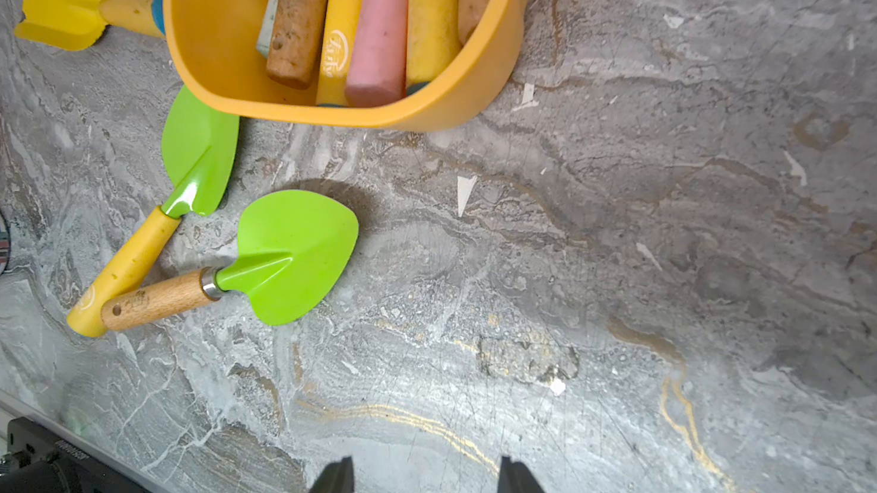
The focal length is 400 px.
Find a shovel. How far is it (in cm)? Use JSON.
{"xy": [295, 227], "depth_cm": 23.2}
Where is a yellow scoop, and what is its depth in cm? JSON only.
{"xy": [69, 7], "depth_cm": 30.9}
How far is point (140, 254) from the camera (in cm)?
27.4
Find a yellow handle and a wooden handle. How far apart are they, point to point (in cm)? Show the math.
Yellow handle: pixel (121, 277), depth ≈ 27.1 cm
Wooden handle: pixel (172, 296), depth ≈ 25.3 cm
Offset across the image ≈ 4.8 cm
Depth offset = 27.1 - 25.3 = 1.8 cm
Total distance = √(offset across the image² + depth offset²) = √(4.8² + 1.8²) = 5.1 cm
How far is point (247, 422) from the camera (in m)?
0.264
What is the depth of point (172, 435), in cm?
29.6
